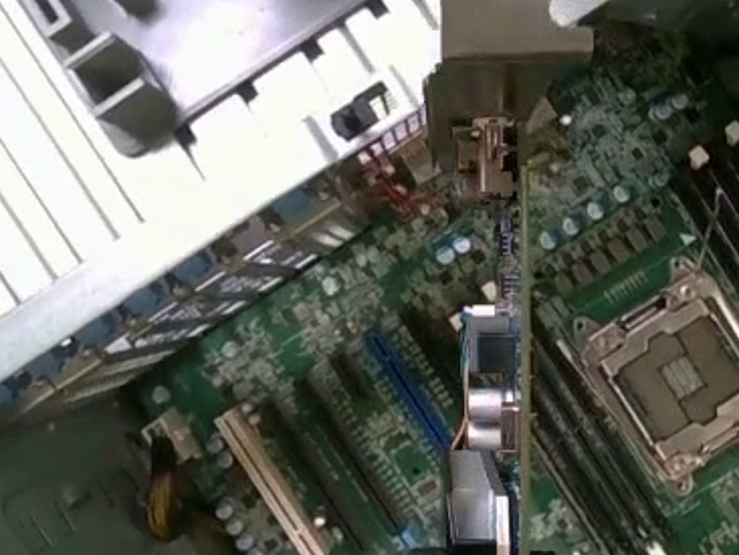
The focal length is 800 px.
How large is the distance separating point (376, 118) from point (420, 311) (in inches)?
6.30

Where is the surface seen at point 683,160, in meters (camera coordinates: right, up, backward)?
(0.151, 0.056, -0.376)

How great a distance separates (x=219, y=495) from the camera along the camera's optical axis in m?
0.394

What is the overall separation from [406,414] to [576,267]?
10.8 cm

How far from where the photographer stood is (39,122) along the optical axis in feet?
1.402

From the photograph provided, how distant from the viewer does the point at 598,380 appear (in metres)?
0.378

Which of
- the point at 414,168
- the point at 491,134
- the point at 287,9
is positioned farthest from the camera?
the point at 287,9

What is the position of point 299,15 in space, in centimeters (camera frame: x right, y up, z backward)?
(-3.4, 13.1, -41.1)

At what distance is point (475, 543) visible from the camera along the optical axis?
0.145 meters

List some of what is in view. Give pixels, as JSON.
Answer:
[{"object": "gpu", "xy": [489, 382]}]

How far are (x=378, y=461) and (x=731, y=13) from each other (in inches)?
10.08

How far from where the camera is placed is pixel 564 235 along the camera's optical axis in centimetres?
38.0

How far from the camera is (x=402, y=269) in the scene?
15.25 inches

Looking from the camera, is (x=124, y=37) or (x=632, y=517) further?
(x=124, y=37)

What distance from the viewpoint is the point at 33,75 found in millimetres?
426

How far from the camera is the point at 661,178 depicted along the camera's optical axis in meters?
0.375

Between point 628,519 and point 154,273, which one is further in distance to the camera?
point 628,519

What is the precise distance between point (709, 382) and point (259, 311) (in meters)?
0.221
